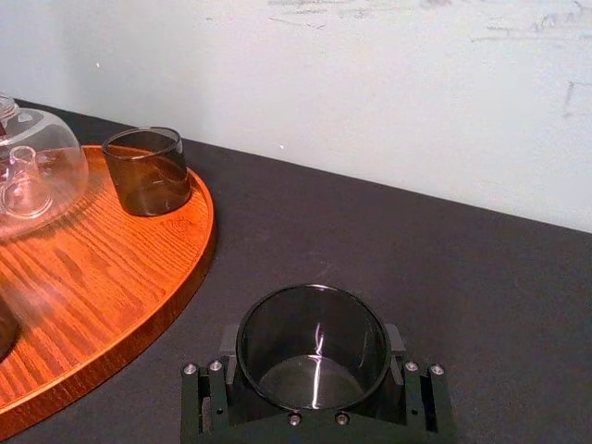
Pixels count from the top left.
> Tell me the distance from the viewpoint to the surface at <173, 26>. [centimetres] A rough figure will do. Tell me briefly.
The distance between the lens and the surface at <173, 26> is 42 cm.
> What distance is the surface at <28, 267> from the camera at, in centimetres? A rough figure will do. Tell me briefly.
In camera coordinates, the surface at <28, 267> has a depth of 28 cm.
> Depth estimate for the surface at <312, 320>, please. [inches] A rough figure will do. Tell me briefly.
The estimated depth of the surface at <312, 320> from the camera is 7 in.
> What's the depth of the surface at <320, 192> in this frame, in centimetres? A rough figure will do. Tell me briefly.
The z-distance from the camera to the surface at <320, 192> is 37 cm.
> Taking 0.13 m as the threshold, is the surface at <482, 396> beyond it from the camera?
Yes.
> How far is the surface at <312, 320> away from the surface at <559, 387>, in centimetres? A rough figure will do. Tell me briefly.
The distance separating the surface at <312, 320> and the surface at <559, 387> is roughly 14 cm.
